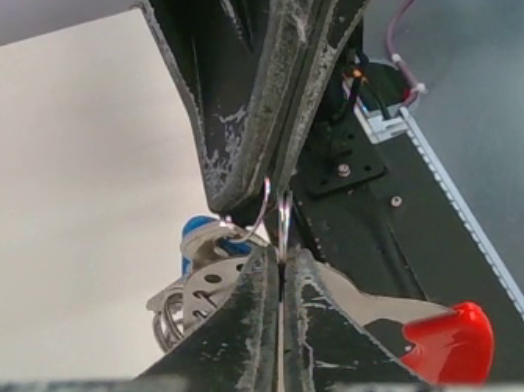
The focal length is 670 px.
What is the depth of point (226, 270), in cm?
15.6
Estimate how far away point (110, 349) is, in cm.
51.4
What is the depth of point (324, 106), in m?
0.620
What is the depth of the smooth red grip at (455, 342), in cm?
18.2
